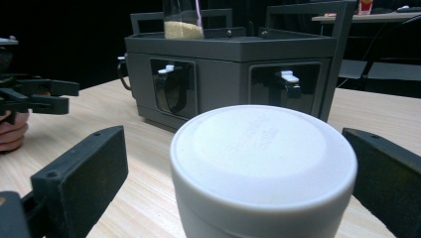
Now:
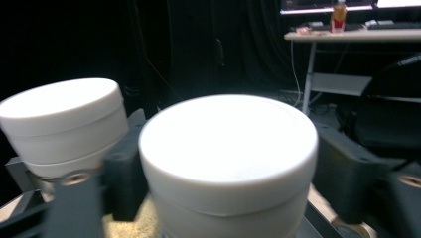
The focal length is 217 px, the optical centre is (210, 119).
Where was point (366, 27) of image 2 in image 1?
[396, 11]
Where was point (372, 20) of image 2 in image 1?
[405, 6]
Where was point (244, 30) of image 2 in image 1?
[277, 17]
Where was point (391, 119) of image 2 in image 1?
[403, 89]
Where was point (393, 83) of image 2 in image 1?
[394, 41]
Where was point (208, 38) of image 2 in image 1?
[241, 19]
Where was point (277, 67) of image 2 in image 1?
hidden
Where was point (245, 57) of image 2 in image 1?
hidden
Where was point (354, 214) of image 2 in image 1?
on the gripper
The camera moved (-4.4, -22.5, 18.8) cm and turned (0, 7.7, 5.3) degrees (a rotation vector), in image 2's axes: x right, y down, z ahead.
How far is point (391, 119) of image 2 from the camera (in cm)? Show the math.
In image 1: (403, 89)
Lens distortion: small
With the camera's turn undone = (403, 89) rotated by (0, -7.7, -5.3) degrees = (353, 77)
Parallax in y = 77 - 119 = -42 px
Pixels from centre = 77 - 119 = -42 px
Depth = (focal length · move down - pixels from centre · move ahead) / parallax = (217 · (-22.5) - (-42) · 18.8) / (-42) = (-4882.5 - (-789.6)) / (-42) = -4092.9 / (-42) = 97.5 cm
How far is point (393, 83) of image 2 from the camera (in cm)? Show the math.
In image 1: (394, 41)
Lens distortion: small
With the camera's turn undone = (394, 41) rotated by (0, -7.7, -5.3) degrees = (342, 34)
Parallax in x = 342 - 393 = -51 px
Pixels from centre = 342 - 210 = 132 px
Depth = (focal length · move right - pixels from centre · move ahead) / parallax = (217 · (-4.4) - 132 · 18.8) / (-51) = (-954.8 - 2481.6) / (-51) = -3436.4 / (-51) = 67.4 cm
